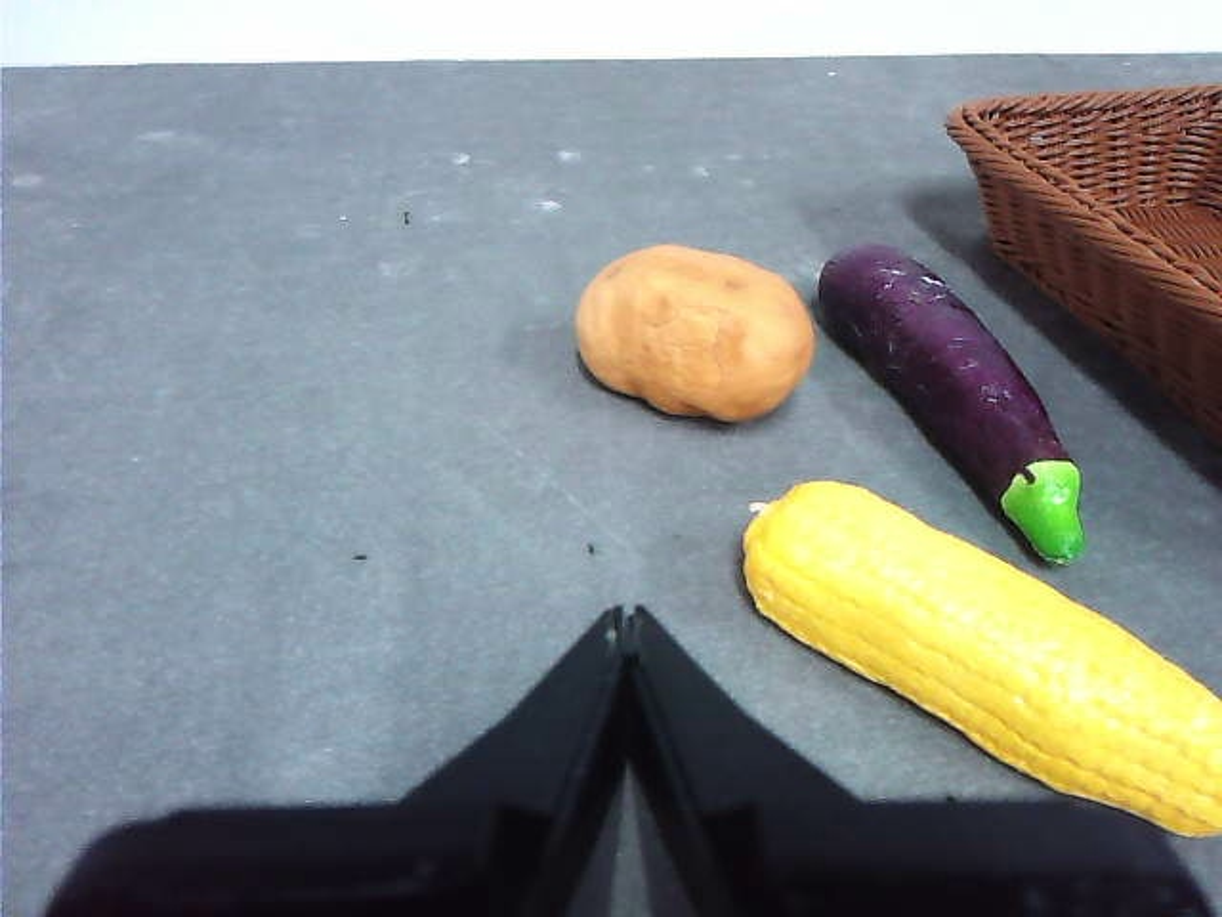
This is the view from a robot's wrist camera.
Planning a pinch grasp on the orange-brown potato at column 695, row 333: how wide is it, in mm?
60 mm.
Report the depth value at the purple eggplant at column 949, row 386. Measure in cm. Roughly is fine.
31 cm.
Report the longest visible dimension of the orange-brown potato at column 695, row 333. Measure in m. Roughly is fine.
0.09 m.
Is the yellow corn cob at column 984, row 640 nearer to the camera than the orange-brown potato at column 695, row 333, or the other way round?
The yellow corn cob.
